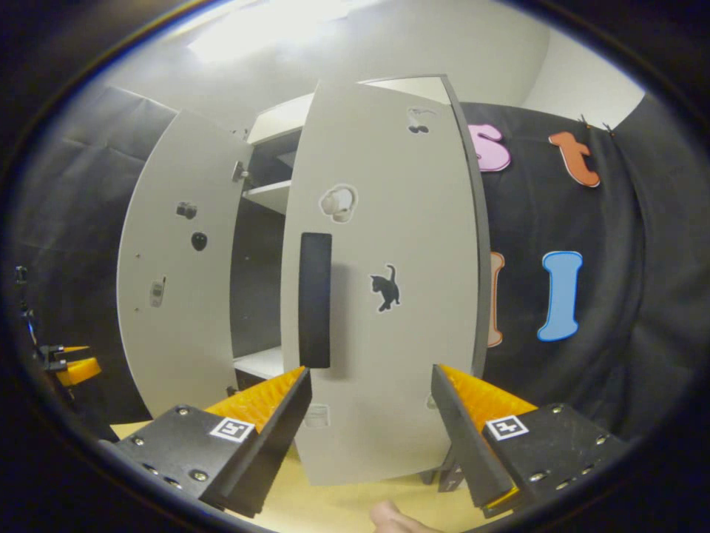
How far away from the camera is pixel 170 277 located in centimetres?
32.1

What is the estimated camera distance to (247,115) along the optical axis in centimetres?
48.3

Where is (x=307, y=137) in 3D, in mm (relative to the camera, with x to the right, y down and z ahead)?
(-71, -208, 287)

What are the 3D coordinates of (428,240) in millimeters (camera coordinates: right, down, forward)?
(95, -39, 295)

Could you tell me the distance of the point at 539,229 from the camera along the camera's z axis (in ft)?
1.78

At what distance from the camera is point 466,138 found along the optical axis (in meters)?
0.32

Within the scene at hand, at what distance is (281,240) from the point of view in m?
0.67

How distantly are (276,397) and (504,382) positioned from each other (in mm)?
762

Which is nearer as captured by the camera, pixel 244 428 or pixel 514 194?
pixel 244 428

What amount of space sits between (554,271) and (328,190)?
67.7 centimetres

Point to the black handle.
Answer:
[315,300]

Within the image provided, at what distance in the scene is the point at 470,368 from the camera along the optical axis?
0.941ft

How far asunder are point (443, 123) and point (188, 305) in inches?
22.93

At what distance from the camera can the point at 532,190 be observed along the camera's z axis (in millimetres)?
553

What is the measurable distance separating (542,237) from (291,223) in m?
0.69

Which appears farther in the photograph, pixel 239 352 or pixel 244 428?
pixel 239 352

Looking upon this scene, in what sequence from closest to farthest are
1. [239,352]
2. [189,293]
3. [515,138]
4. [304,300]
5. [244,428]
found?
1. [244,428]
2. [304,300]
3. [189,293]
4. [239,352]
5. [515,138]

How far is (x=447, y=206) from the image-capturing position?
11.88 inches
